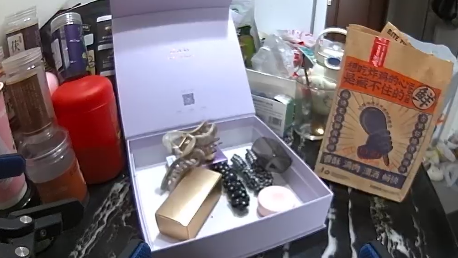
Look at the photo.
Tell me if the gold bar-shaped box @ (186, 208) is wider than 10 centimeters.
No

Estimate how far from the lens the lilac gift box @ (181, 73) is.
43.7 centimeters

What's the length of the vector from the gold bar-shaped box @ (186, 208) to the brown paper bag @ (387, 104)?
29.0 centimeters

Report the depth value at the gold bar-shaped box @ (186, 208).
32.1 centimeters

